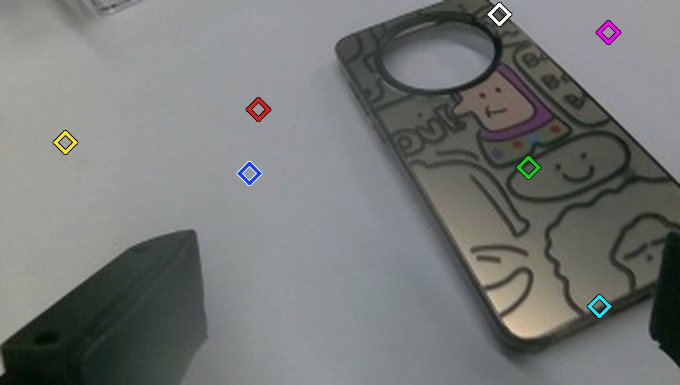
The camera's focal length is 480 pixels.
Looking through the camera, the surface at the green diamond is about 16.5cm away.
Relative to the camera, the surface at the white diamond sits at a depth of 21.7cm.
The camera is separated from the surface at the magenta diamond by 21.5cm.
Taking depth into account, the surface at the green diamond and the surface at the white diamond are 8.9cm apart.
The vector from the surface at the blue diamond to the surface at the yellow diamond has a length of 9.8cm.
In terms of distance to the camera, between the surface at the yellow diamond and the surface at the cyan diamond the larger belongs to the surface at the yellow diamond.
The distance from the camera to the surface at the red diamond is 22.6cm.
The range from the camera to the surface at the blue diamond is 20.4cm.
